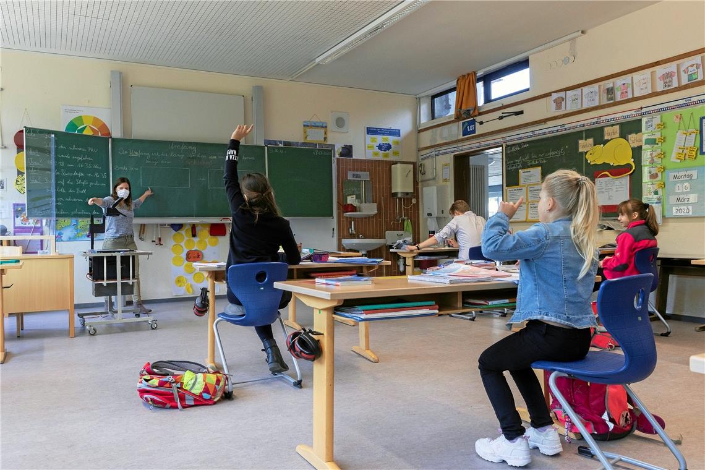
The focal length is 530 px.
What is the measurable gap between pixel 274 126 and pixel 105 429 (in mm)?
5678

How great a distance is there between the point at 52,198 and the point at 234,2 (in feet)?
9.61

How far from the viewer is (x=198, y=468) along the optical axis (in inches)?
80.4

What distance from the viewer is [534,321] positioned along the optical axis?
196 centimetres

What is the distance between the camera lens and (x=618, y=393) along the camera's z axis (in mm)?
2320

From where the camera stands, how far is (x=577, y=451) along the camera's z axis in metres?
2.20

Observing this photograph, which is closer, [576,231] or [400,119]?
[576,231]

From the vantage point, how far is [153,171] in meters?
6.67

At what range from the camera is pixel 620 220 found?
4.66 meters

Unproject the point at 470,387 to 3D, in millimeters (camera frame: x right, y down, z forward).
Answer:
(688, 886, 3082)

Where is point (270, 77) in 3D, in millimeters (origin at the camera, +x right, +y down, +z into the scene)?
(-1172, -2251, 7586)

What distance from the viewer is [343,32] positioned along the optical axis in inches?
233

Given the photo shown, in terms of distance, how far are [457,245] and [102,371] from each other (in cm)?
410

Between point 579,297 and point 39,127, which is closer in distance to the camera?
point 579,297

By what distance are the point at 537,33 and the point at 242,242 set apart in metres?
4.66

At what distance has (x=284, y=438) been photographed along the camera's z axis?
2.35 metres

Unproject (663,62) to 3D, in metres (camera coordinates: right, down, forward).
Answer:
(3.10, -1.71, 5.28)

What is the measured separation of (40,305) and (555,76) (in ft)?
19.7

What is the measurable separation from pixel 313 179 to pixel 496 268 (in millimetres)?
5353

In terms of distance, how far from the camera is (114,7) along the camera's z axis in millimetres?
5121

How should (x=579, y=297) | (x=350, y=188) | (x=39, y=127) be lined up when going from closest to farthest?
(x=579, y=297) → (x=39, y=127) → (x=350, y=188)

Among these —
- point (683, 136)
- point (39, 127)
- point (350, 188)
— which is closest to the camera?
point (683, 136)

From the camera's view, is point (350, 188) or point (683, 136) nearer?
point (683, 136)
